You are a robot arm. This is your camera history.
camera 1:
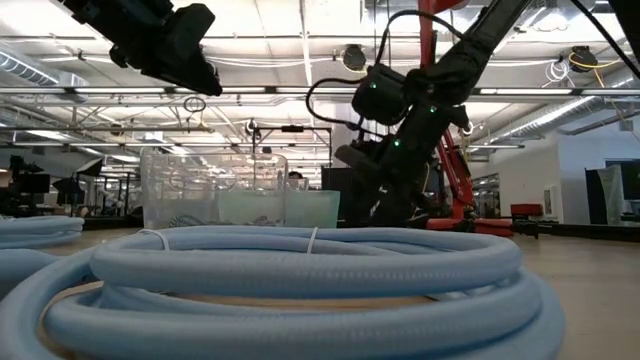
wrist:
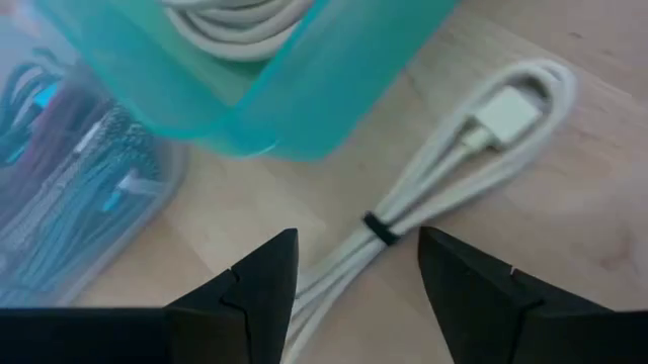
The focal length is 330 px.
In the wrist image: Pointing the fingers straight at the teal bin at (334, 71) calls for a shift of 0.8 centimeters to the left and 5.3 centimeters up.
